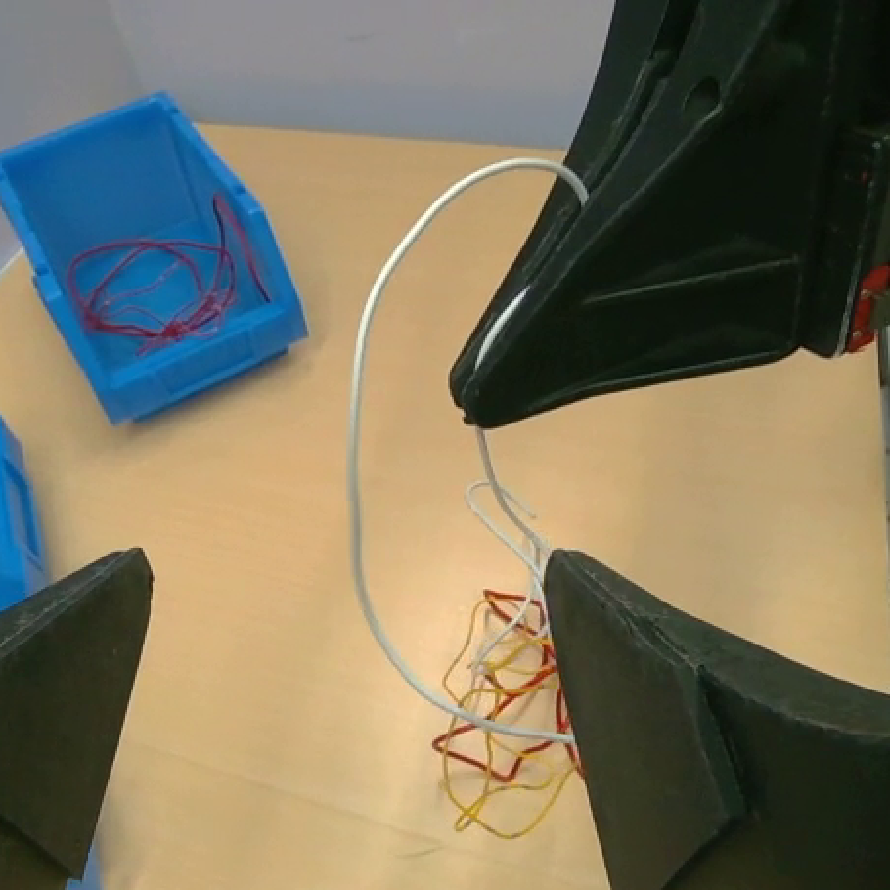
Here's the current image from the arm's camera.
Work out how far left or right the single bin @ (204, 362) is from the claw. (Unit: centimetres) 11.1 centimetres left
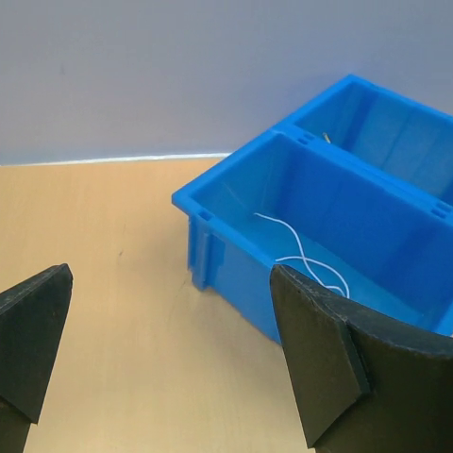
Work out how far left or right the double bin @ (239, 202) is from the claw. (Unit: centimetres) 6.4 centimetres right
